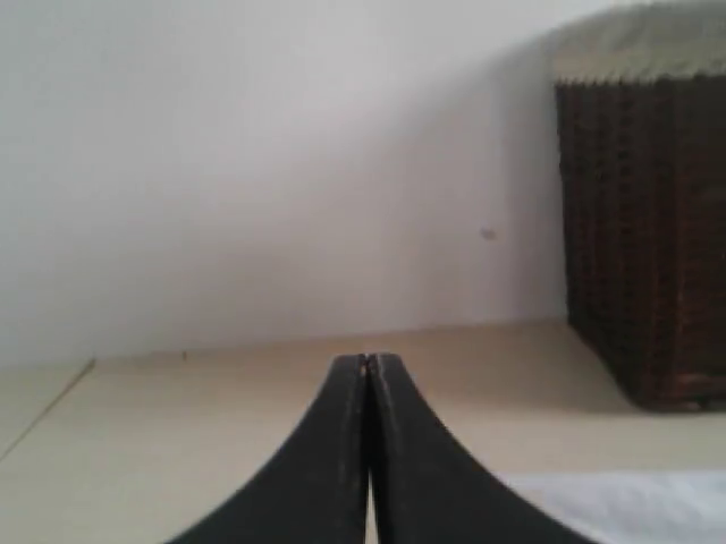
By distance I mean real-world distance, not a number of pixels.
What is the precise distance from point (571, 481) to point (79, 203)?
1.981ft

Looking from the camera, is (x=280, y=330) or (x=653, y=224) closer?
(x=653, y=224)

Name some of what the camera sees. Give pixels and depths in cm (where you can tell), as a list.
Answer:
- plain white wall [250, 158]: 66.0 cm
- pale lace-trimmed liner [642, 45]

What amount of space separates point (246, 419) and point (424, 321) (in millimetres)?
266

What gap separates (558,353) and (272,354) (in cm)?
33.7

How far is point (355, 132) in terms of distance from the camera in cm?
64.9

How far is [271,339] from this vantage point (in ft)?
2.39

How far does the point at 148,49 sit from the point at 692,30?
0.53 meters

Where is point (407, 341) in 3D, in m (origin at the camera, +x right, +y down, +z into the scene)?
(0.058, 0.117, 0.689)

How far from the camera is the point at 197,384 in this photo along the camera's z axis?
642 mm

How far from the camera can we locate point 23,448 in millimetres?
551

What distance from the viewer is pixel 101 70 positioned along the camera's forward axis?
63.8cm

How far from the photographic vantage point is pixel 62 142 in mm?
660

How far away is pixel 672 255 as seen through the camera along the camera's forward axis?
435 mm

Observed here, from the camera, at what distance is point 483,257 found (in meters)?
0.69

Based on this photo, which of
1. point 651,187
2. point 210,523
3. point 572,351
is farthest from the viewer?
point 572,351

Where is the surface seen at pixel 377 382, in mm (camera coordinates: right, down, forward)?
(3, 24, 101)

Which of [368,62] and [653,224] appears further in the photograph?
[368,62]
